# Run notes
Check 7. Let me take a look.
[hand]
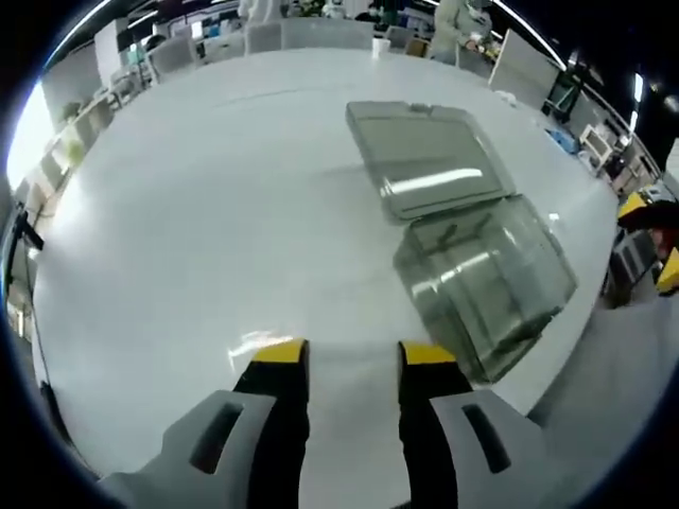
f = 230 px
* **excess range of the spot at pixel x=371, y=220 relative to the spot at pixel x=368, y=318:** 0.046m
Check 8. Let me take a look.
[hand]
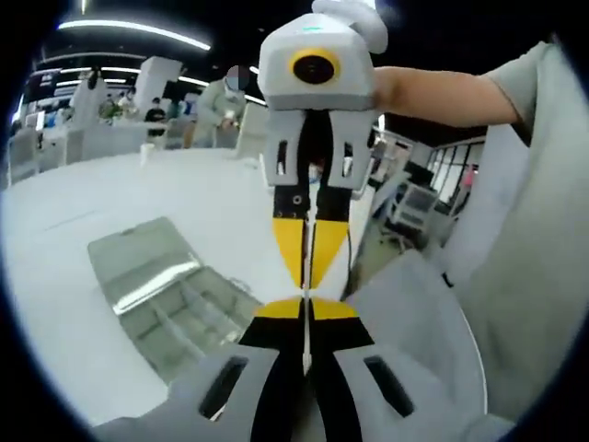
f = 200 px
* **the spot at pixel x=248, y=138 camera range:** 1.147m
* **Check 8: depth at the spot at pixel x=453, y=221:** 2.153m
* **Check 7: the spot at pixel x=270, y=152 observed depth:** 0.241m
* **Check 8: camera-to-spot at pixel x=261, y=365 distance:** 0.047m
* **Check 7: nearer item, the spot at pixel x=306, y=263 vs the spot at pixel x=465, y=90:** the spot at pixel x=306, y=263
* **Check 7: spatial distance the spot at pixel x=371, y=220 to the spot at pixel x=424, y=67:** 0.891m
